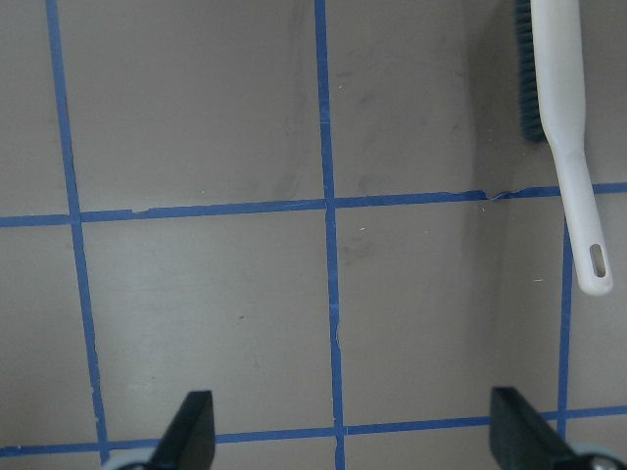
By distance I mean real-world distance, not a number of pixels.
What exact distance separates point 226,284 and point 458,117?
27.8 cm

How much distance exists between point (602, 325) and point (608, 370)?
0.169 ft

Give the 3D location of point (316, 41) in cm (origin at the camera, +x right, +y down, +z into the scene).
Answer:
(-0.2, -17.6, 41.9)

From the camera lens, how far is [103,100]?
0.420 m

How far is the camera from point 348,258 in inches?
17.74

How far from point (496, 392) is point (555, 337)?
1.256ft

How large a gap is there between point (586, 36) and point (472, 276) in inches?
9.93

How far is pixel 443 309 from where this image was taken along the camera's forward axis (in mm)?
462

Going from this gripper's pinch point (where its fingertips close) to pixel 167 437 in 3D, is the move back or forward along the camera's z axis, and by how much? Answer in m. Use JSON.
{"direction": "back", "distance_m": 0.043}

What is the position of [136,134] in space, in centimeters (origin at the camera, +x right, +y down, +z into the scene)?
(-17.2, -9.2, 42.6)

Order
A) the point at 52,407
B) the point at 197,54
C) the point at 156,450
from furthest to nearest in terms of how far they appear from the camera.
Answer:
the point at 52,407 > the point at 197,54 > the point at 156,450

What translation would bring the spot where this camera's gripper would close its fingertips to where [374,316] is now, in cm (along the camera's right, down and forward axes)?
(4.6, 2.6, 30.1)

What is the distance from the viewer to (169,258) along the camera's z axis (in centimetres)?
44.4

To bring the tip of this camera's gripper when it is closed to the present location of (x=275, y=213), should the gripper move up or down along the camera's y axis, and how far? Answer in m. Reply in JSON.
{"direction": "up", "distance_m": 0.078}

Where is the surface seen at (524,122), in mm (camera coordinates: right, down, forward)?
(198, -105, 436)

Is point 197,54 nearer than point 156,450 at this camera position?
No

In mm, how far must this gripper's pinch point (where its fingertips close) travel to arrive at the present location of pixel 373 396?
335

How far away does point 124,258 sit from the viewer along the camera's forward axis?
443 millimetres

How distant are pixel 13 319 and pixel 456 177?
0.460m

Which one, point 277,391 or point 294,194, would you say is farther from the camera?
point 277,391

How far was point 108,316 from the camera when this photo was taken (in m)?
0.451

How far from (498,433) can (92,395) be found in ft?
1.460

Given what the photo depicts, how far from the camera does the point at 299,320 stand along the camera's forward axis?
1.503 feet

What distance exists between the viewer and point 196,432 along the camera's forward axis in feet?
0.407

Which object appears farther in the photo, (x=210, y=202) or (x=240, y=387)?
(x=240, y=387)

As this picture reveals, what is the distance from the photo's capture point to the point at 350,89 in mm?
427

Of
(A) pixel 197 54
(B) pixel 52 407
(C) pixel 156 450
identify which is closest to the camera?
(C) pixel 156 450
